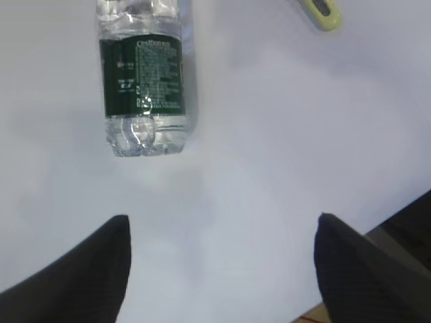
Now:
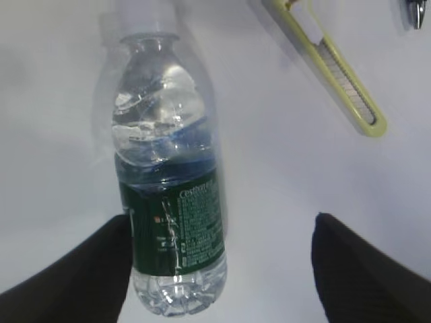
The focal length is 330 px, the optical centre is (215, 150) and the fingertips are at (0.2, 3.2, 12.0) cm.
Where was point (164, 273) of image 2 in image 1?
[122, 112]
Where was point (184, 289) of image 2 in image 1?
[139, 129]
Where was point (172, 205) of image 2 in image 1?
[130, 52]
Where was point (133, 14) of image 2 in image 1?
out of view
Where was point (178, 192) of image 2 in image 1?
[135, 41]
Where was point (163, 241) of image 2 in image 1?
[123, 83]
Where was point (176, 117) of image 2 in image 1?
out of view
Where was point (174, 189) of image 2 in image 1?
[133, 39]
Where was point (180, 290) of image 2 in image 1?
[135, 129]
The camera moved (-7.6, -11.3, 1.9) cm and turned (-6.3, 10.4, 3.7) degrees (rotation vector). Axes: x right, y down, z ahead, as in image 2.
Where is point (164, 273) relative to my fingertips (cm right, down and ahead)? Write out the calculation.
Match in image 1: (122, 112)
Lens distortion: small
With the camera's turn undone = (122, 112) rotated by (6.3, -10.4, -3.7) degrees = (47, 79)
Parallax in y = 79 - 273 = -194 px
Pixels from centre = 79 - 150 = -71 px
Depth = (focal length * move down - pixels from centre * move ahead) / parallax = (330 * (-11.3) - (-71) * 1.9) / (-194) = (-3729 - (-134.9)) / (-194) = -3594.1 / (-194) = 18.5 cm
Right of the camera = (x - centre x) * depth / focal length = (164 - 215) * 18.5 / 330 = -2.9 cm
Down from the camera = (y - centre y) * depth / focal length = (273 - 150) * 18.5 / 330 = 6.9 cm
From the fingertips = (right, down, depth) - fingertips = (-2.9, 6.9, 18.5) - (0.2, 3.2, 12.0) = (-3.1, 3.7, 6.5) cm
Between the fingers? no
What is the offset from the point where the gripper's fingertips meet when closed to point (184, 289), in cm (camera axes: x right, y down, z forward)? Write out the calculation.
Match in image 1: (139, 129)
Lens distortion: small
With the camera's turn undone = (139, 129) rotated by (6.3, -10.4, -3.7) degrees = (68, 97)
Parallax in y = 97 - 289 = -192 px
Pixels from centre = 97 - 150 = -53 px
Depth = (focal length * move down - pixels from centre * move ahead) / parallax = (330 * (-11.3) - (-53) * 1.9) / (-192) = (-3729 - (-100.7)) / (-192) = -3628.3 / (-192) = 18.9 cm
Right of the camera = (x - centre x) * depth / focal length = (184 - 215) * 18.9 / 330 = -1.8 cm
Down from the camera = (y - centre y) * depth / focal length = (289 - 150) * 18.9 / 330 = 8.0 cm
From the fingertips = (right, down, depth) - fingertips = (-1.8, 8.0, 18.9) - (0.2, 3.2, 12.0) = (-2.0, 4.8, 6.9) cm
Between the fingers? no
